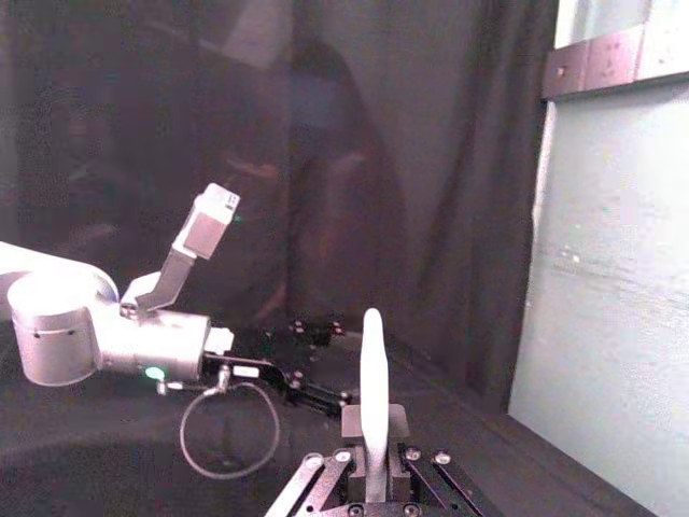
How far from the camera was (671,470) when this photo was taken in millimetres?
641

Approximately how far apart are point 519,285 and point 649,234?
243mm

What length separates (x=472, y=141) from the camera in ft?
2.758

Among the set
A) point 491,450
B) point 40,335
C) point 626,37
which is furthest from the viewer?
point 626,37

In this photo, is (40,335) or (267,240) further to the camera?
(267,240)

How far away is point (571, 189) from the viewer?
79.7 cm

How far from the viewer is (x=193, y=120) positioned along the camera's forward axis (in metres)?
0.728

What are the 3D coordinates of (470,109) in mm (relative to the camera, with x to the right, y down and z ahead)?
(251, -296, 831)

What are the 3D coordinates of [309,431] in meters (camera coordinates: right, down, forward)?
(-0.038, 0.191, 0.470)

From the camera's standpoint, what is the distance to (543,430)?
84.1 cm

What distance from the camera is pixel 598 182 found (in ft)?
2.460

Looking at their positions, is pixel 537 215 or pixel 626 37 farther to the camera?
pixel 537 215

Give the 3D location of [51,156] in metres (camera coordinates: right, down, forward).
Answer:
(-0.474, -0.167, 0.682)

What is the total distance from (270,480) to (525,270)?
0.656 m

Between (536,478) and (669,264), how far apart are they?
0.437m

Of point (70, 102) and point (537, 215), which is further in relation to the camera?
point (537, 215)

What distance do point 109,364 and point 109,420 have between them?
0.139m

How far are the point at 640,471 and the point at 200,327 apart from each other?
73.5 centimetres

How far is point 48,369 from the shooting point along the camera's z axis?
0.346m

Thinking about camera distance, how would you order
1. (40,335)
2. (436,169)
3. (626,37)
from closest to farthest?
(40,335) → (626,37) → (436,169)

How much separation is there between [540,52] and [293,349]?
759 millimetres

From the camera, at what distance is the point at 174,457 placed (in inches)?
16.00

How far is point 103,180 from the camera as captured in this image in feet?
2.334
